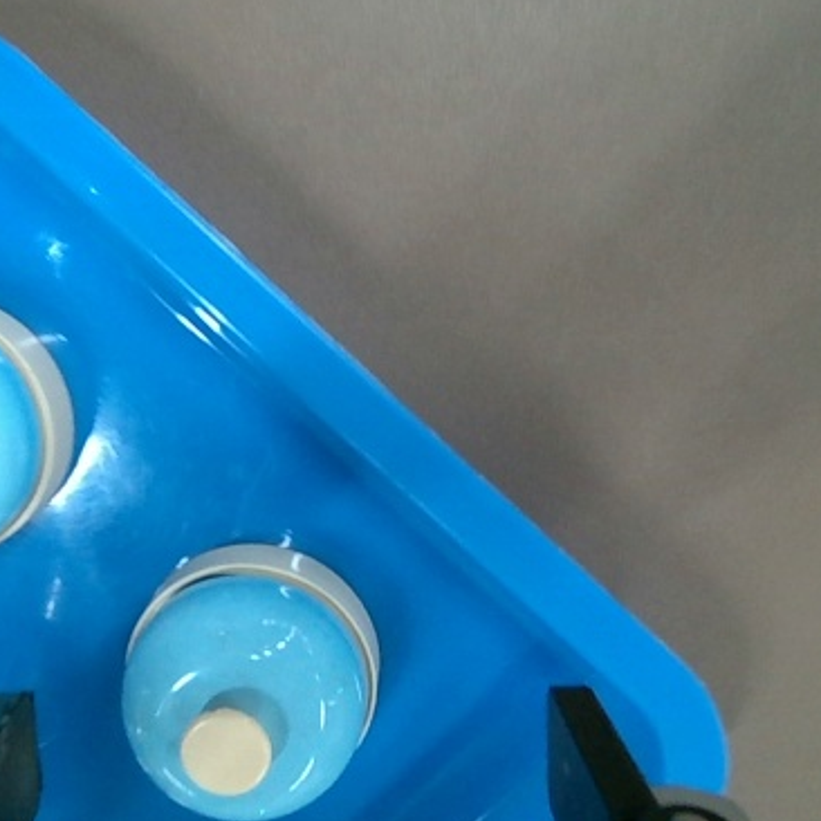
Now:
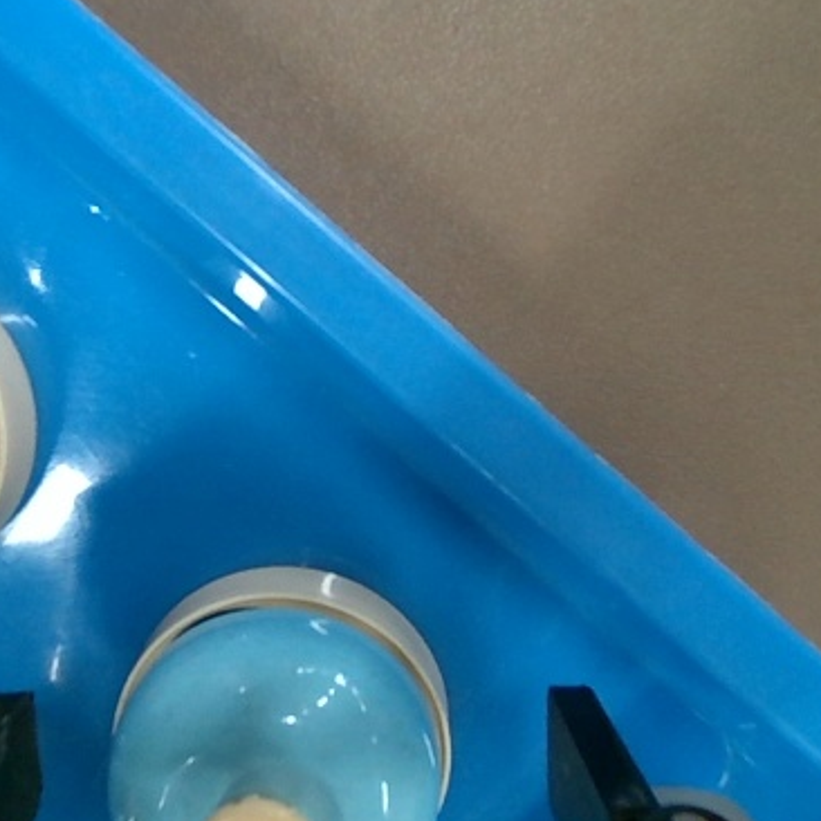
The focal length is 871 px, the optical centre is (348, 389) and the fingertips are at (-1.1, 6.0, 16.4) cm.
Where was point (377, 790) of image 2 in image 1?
[316, 710]
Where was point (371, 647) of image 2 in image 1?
[318, 608]
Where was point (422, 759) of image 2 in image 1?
[352, 690]
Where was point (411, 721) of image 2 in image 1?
[345, 663]
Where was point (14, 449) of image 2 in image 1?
[58, 447]
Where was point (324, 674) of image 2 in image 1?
[282, 625]
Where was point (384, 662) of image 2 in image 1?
[327, 620]
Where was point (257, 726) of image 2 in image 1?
[231, 660]
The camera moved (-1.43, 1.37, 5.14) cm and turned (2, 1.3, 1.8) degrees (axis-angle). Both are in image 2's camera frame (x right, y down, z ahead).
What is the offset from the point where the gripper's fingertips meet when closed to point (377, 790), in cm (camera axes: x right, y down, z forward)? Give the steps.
Same point in image 1: (316, 710)
Lens distortion: small
Corrected for the turn = (316, 710) rotated by (-2, -1.3, -1.8) degrees = (306, 747)
Parallax in x = 306 - 377 = -71 px
Pixels from centre = 306 - 348 = -42 px
Depth = (focal length · move right - pixels from centre · move ahead) / parallax = (871 · (-1.43) - (-42) · 5.14) / (-71) = (-1245.53 - (-215.88)) / (-71) = -1029.65 / (-71) = 14.5 cm
Right of the camera = (x - centre x) · depth / focal length = (377 - 348) · 14.5 / 871 = 0.5 cm
Down from the camera = (y - centre y) · depth / focal length = (790 - 389) · 14.5 / 871 = 6.7 cm
From the fingertips = (right, down, depth) - fingertips = (0.5, 6.7, 14.5) - (-1.1, 6.0, 16.4) = (1.6, 0.7, -1.9) cm
Between the fingers? yes
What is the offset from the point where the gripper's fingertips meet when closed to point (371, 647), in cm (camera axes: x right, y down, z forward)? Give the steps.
Same point in image 1: (318, 608)
Lens distortion: small
Corrected for the turn = (318, 608) rotated by (-2, -1.3, -1.8) degrees = (305, 642)
Parallax in x = 305 - 371 = -66 px
Pixels from centre = 305 - 348 = -43 px
Depth = (focal length · move right - pixels from centre · move ahead) / parallax = (871 · (-1.43) - (-43) · 5.14) / (-66) = (-1245.53 - (-221.02)) / (-66) = -1024.51 / (-66) = 15.5 cm
Right of the camera = (x - centre x) · depth / focal length = (371 - 348) · 15.5 / 871 = 0.4 cm
Down from the camera = (y - centre y) · depth / focal length = (647 - 389) · 15.5 / 871 = 4.6 cm
From the fingertips = (right, down, depth) - fingertips = (0.4, 4.6, 15.5) - (-1.1, 6.0, 16.4) = (1.5, -1.4, -0.9) cm
Between the fingers? maybe
